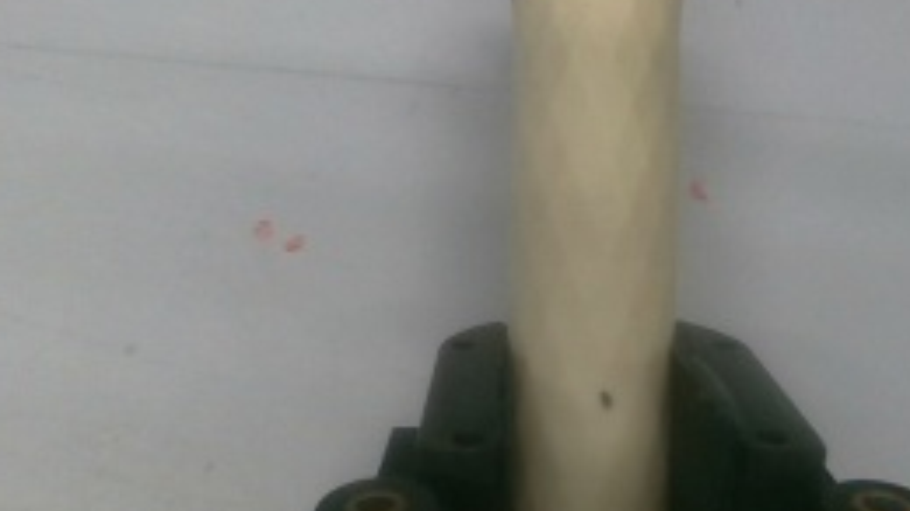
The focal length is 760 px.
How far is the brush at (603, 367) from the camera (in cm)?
9.1
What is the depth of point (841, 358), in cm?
12.9
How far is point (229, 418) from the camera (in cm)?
12.5
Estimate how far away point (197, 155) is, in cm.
13.8
